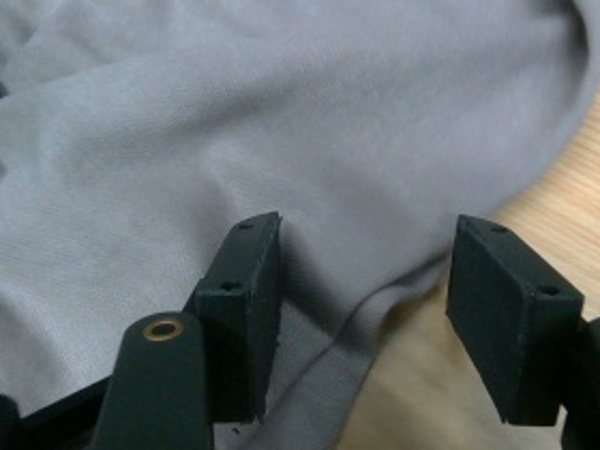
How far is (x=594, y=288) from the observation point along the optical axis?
111 millimetres

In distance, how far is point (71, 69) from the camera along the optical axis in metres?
0.139

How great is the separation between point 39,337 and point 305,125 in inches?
2.83

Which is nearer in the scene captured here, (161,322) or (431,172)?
(161,322)

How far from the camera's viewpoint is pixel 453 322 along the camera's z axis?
95mm

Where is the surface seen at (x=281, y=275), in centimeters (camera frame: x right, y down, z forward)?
(-0.4, 1.0, 9.3)

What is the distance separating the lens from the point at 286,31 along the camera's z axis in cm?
13.5

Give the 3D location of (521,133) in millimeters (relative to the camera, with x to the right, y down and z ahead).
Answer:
(55, -23, 114)

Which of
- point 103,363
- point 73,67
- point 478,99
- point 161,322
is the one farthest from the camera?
point 73,67

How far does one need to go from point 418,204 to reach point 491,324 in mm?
35

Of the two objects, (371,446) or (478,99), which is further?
(478,99)

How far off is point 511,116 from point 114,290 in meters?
0.102

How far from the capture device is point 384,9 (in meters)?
0.141

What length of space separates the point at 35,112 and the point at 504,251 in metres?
0.111

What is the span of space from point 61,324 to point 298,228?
1.98 inches

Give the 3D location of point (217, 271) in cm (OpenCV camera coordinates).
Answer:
(-1.3, 0.7, 7.5)

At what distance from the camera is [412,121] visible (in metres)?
0.113

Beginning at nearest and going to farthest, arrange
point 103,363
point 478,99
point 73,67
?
point 103,363 → point 478,99 → point 73,67

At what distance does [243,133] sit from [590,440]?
90 mm

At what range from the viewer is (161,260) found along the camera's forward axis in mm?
97

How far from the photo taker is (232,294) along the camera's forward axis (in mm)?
68

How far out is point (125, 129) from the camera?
0.111m

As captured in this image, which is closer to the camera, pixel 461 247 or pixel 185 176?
pixel 461 247
